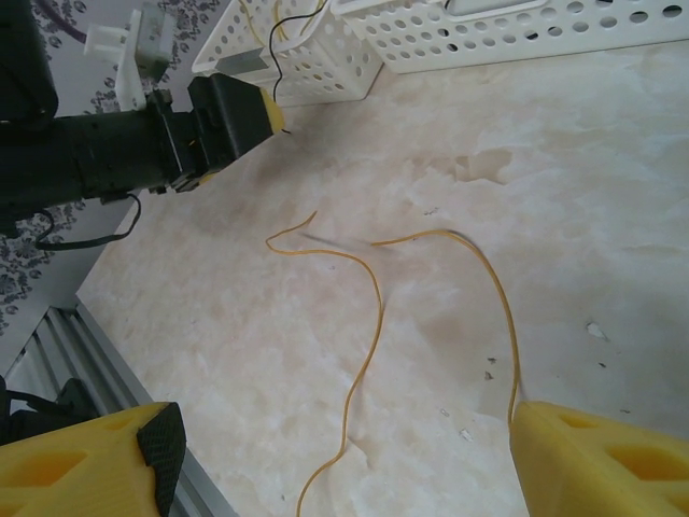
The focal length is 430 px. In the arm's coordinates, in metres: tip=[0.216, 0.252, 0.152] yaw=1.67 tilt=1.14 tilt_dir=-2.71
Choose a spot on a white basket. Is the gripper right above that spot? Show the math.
White basket: pixel (417, 37)
Going straight down, the gripper lands at: (528, 479)
Error right in the image ≈ 0.003 m
Error up in the image ≈ 0.291 m
Image right, in the arm's axes = (cos(yaw), sin(yaw)) = (cos(1.67), sin(1.67)) = (-0.099, 0.995)
Image up, in the arm's axes = (-sin(yaw), cos(yaw)) = (-0.995, -0.099)
Move = error right × image right + error up × image up = 0.003 × (-0.099, 0.995) + 0.291 × (-0.995, -0.099) = (-0.290, -0.026) m
Target = tip + move = (0.216, 0.252) + (-0.290, -0.026) = (-0.074, 0.226) m
Length of the move = √((-0.290)² + (-0.026)²) = 0.291 m
Lined up (within 0.02 m)? 0.291 ≥ 0.02, so no
